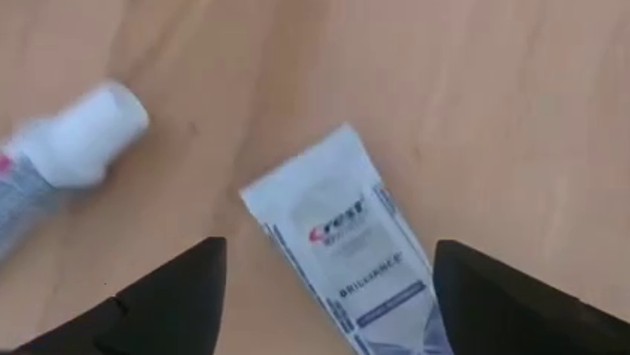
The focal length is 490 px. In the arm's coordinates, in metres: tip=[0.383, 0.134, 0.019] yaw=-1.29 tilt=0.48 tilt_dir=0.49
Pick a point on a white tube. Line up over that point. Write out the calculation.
White tube: pixel (361, 277)
Going straight down, the gripper lands at: (341, 251)
Gap right in the image ≈ 0.004 m
Gap up in the image ≈ -0.006 m
Image right, in the arm's axes = (cos(yaw), sin(yaw)) = (cos(-1.29), sin(-1.29)) = (0.277, -0.961)
Image up, in the arm's axes = (-sin(yaw), cos(yaw)) = (0.961, 0.277)
Move = gap right * image right + gap up * image up = 0.004 * (0.277, -0.961) + (-0.006) * (0.961, 0.277) = (-0.005, -0.006) m
Goal = tip + move = (0.383, 0.134) + (-0.005, -0.006) = (0.378, 0.128) m
Distance to move = sqrt((-0.005)^2 + (-0.006)^2) = 0.008 m
Already lined up (within 0.02 m)? 0.008 < 0.02, so yes
